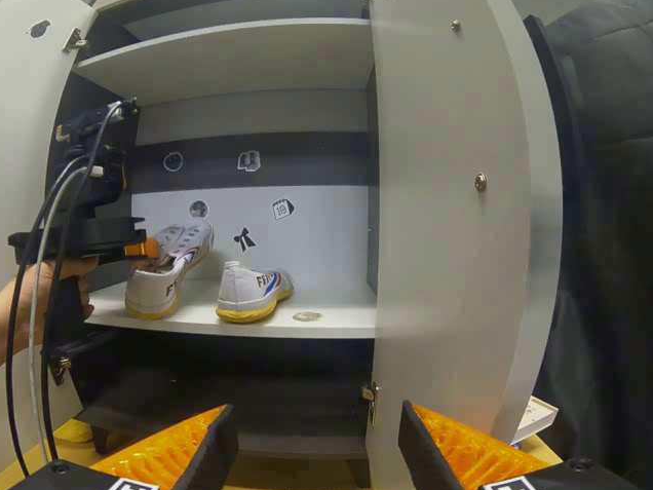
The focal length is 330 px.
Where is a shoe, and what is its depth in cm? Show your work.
Position in the image: (256, 289)
Endpoints: (220, 288), (278, 301)
Apparent size = √((278 - 220)² + (301 - 288)²) = 59 px
Actual size ≈ 7.2 cm
Depth = focal length × actual size / apparent size = 330 × 7.2 / 59 = 40.3 cm
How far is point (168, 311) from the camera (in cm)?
38.7
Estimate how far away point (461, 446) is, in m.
0.098
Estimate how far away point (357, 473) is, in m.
0.402
